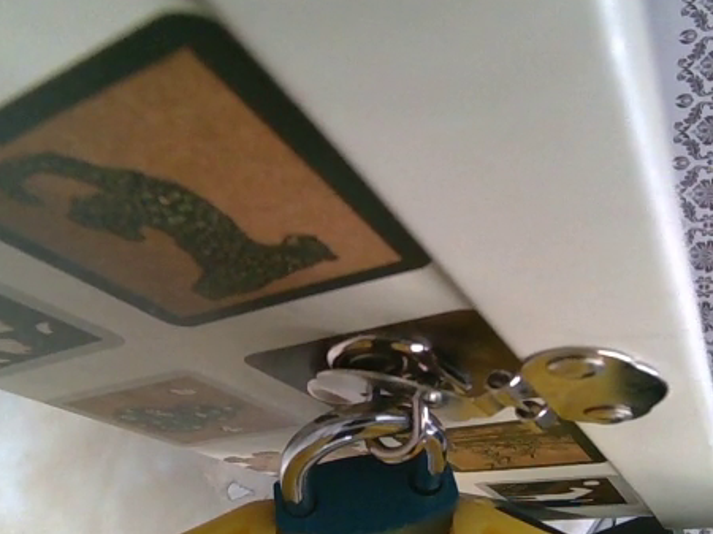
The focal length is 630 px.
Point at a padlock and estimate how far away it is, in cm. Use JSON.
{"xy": [362, 520], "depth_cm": 8.3}
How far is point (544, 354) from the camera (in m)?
0.075
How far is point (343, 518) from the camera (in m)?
0.084
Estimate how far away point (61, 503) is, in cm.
14.4
